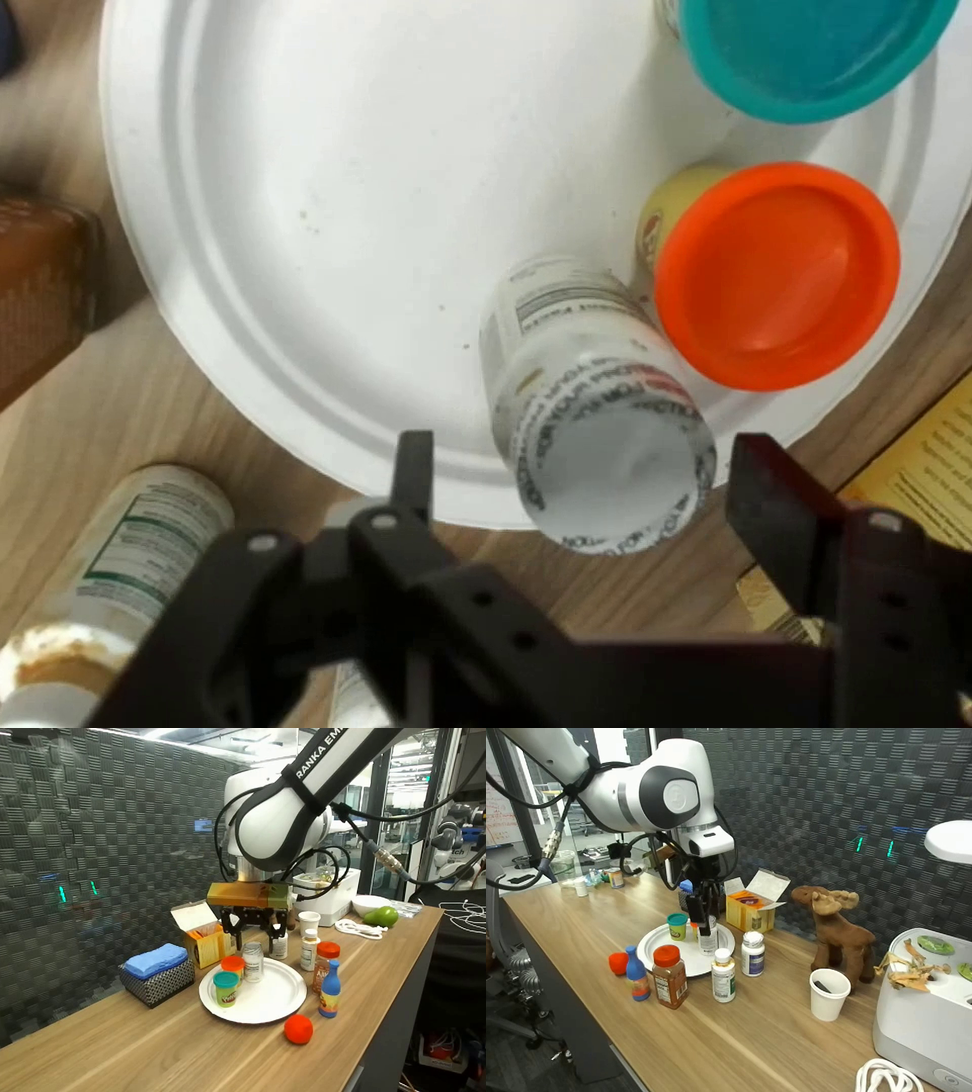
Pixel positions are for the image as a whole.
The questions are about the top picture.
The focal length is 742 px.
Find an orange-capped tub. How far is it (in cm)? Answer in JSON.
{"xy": [774, 278], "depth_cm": 16.1}
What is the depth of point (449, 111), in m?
0.195
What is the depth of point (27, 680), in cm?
17.4
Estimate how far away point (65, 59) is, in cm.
19.2
